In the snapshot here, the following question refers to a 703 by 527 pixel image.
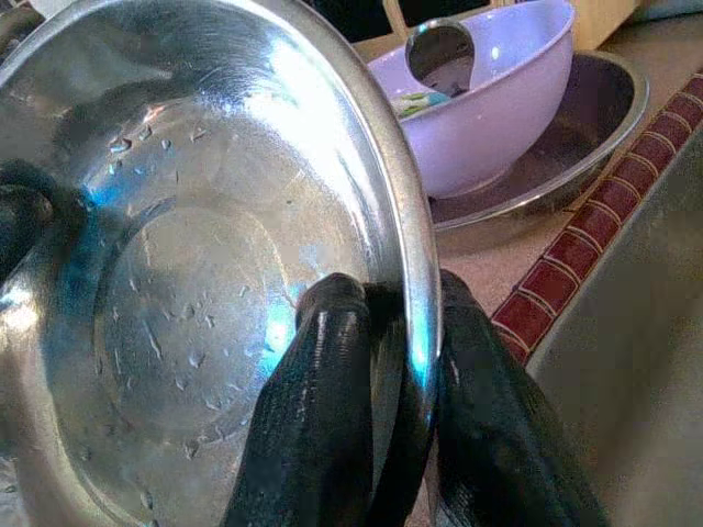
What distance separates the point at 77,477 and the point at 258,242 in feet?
0.310

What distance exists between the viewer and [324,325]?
0.222 ft

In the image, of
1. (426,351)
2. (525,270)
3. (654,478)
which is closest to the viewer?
(426,351)

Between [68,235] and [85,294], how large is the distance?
0.84 inches

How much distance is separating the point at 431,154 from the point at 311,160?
9.3 centimetres

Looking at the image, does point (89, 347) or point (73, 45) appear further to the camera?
point (89, 347)

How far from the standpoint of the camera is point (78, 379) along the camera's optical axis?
14.5 centimetres

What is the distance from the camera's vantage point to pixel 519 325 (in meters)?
0.170

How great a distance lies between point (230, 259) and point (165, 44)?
61 millimetres

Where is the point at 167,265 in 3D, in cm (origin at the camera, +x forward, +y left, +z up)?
(13.6, 5.6, -0.2)

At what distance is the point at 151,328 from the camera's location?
5.30 inches

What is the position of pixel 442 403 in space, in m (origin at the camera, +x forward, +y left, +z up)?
(0.063, -0.013, -0.021)

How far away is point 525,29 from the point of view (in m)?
0.233

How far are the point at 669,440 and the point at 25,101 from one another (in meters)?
0.322

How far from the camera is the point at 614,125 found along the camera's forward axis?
0.196 m

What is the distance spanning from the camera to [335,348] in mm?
64

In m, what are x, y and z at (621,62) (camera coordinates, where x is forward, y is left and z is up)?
(0.209, -0.127, 0.092)

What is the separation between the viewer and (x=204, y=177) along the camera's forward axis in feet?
0.439

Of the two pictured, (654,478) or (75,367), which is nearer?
(75,367)

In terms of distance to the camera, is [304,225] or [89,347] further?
[89,347]

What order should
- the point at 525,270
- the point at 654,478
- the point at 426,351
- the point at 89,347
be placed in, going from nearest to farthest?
the point at 426,351 < the point at 89,347 < the point at 525,270 < the point at 654,478

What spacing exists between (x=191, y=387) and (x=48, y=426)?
61 millimetres

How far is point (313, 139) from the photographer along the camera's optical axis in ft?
0.359
